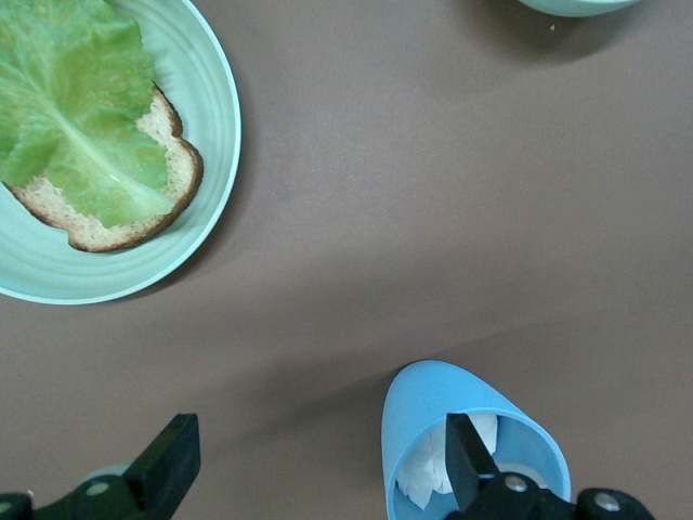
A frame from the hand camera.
I need to move sideways to line up with the blue cup at column 429, row 390, and the move is 5.0 centimetres right.
Relative to the gripper, the green plate at column 41, row 270 is on the left.
Measured along the approach axis, the fingertips are short of the blue cup at column 429, row 390 by 4.6 centimetres.
